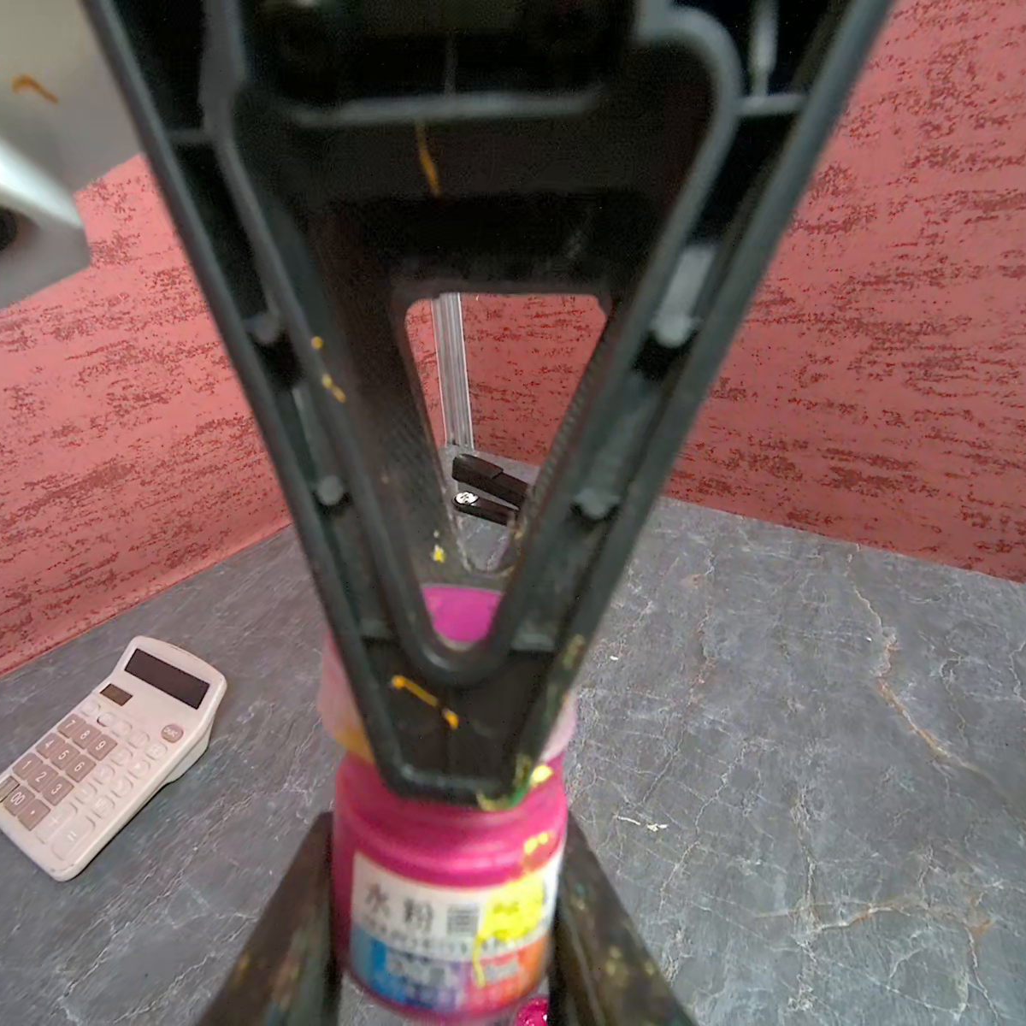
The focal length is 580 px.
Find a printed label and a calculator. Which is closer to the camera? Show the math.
Printed label: at (448, 949), depth ≈ 6.5 cm
Calculator: at (129, 739), depth ≈ 41.3 cm
Depths: 6.5 < 41.3
Closer: printed label
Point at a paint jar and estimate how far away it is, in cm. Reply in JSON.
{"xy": [442, 874], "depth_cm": 6.4}
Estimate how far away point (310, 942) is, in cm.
7.0
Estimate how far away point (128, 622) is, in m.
0.58
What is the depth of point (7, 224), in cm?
9.2
